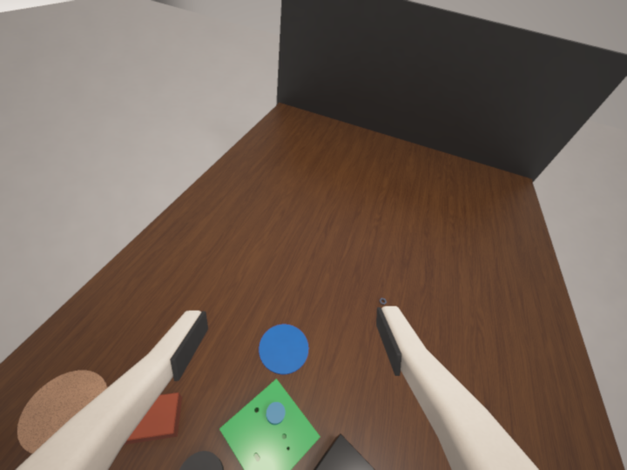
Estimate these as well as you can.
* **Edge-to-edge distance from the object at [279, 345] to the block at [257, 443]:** 1.6 cm
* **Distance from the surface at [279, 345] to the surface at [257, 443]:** 14.8 cm
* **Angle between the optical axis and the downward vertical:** 42°
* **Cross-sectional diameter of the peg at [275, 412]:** 2.6 cm
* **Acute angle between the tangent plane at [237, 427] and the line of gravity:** 90°
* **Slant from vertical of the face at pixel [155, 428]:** 90°
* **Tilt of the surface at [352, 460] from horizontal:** 0°
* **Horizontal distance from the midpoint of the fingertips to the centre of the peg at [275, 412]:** 2.8 cm
